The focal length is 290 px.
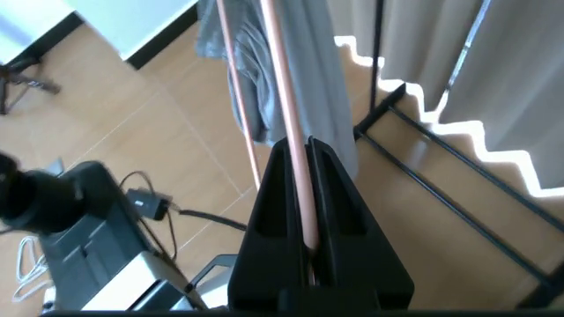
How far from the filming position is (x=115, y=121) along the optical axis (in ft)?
5.480

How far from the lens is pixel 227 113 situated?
1445mm

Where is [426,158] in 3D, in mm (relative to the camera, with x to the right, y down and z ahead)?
(551, 2, 1069)

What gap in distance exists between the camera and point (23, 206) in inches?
14.89

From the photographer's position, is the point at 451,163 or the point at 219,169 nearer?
the point at 451,163

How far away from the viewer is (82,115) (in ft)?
5.876

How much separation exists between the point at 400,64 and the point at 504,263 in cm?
75.9

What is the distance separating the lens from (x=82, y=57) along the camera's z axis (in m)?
2.036

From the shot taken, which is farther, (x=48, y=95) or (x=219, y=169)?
(x=48, y=95)

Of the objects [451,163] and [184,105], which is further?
[184,105]

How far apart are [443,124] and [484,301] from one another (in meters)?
0.611

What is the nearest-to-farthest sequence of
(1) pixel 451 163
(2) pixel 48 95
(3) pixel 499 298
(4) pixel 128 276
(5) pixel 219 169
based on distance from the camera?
1. (4) pixel 128 276
2. (3) pixel 499 298
3. (1) pixel 451 163
4. (5) pixel 219 169
5. (2) pixel 48 95

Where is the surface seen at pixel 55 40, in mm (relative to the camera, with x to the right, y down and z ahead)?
(-1765, -932, 2211)

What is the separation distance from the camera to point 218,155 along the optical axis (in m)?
1.366

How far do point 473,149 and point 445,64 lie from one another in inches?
14.55

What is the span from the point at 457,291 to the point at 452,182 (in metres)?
0.359

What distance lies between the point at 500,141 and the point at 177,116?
4.682 feet

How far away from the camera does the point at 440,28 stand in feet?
2.583

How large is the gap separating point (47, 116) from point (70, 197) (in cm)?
198.1

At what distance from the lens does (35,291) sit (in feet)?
4.398

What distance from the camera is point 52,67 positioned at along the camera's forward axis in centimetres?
211.4

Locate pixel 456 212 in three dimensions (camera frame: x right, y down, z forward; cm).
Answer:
(60.3, 18.5, 96.7)

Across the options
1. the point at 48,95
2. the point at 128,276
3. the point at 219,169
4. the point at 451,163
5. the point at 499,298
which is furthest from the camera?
the point at 48,95
